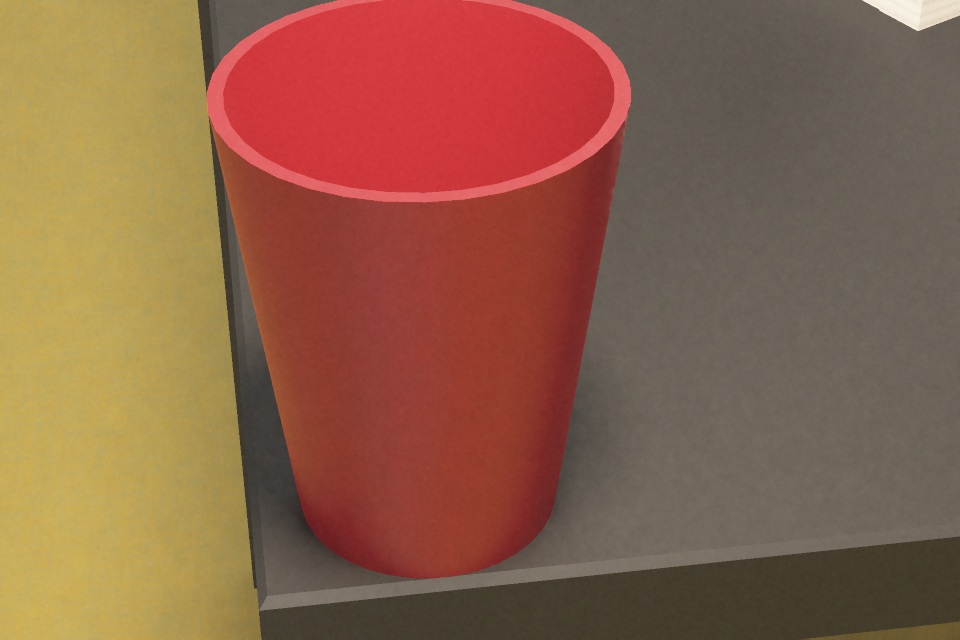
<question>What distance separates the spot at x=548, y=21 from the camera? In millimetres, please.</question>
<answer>385</answer>
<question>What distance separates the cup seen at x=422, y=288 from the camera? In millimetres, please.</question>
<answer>345</answer>
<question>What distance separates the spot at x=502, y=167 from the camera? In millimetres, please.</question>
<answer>406</answer>
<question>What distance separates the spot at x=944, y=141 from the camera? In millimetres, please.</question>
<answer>540</answer>
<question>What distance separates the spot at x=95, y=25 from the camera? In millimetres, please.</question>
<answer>2327</answer>
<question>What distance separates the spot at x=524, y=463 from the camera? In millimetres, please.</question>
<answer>387</answer>
